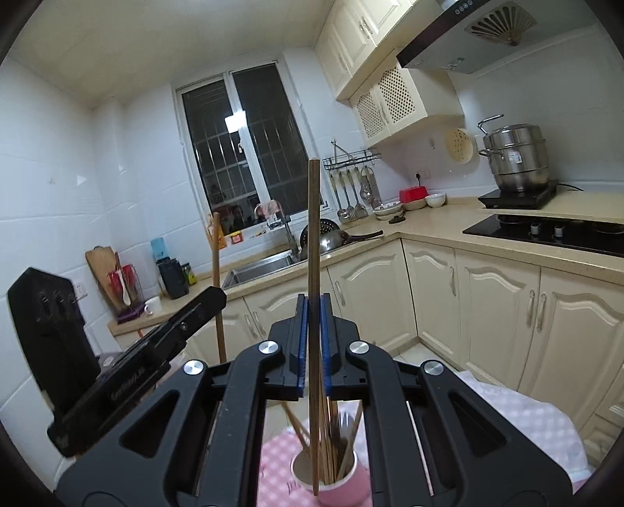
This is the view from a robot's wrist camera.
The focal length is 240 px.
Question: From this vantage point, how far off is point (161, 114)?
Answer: 136.1cm

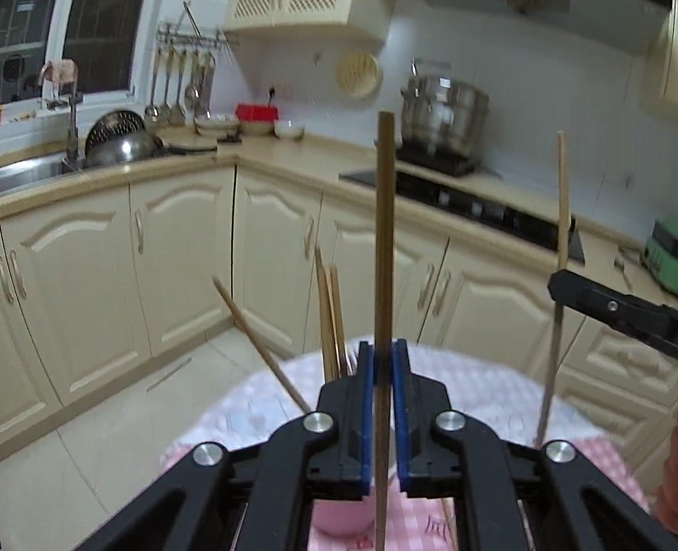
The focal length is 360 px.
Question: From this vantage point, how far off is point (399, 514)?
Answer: 29.0cm

